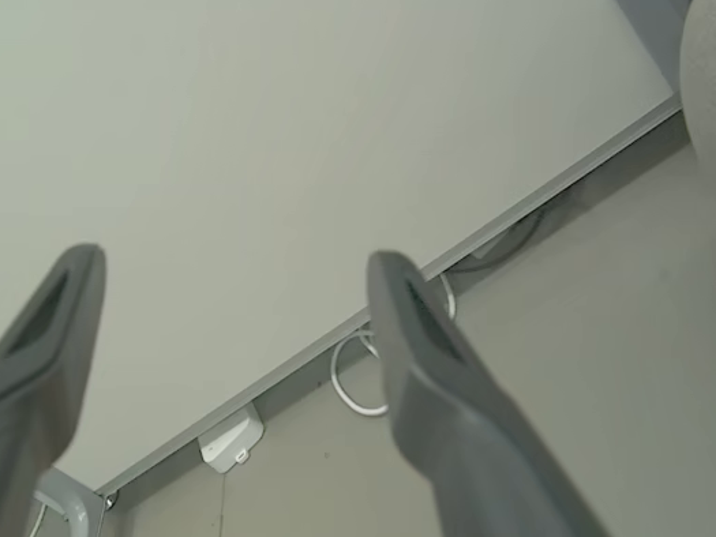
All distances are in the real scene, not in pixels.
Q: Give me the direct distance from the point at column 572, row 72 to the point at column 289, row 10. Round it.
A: Around 0.29m
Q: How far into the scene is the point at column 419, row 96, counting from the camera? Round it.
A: Around 0.69m
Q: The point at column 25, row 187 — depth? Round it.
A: Around 0.67m
